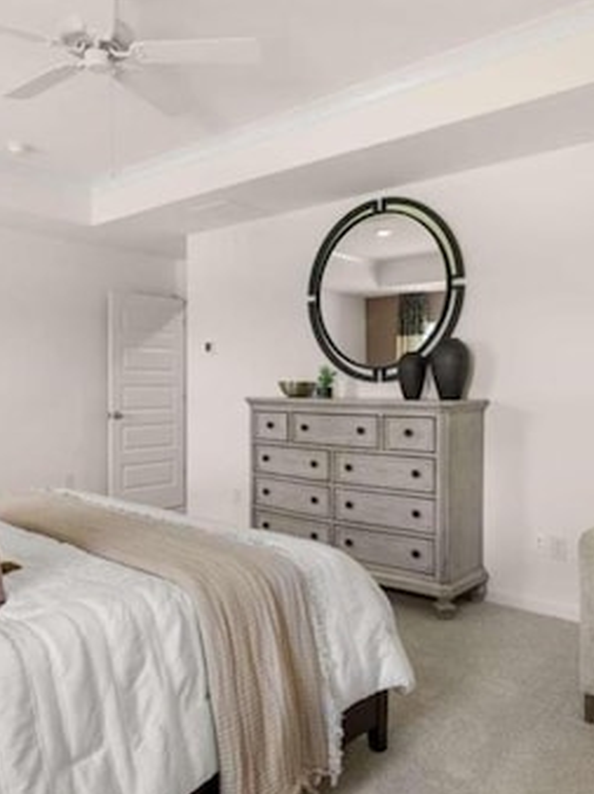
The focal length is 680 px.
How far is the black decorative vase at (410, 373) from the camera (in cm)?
368.6
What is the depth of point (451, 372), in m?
3.584
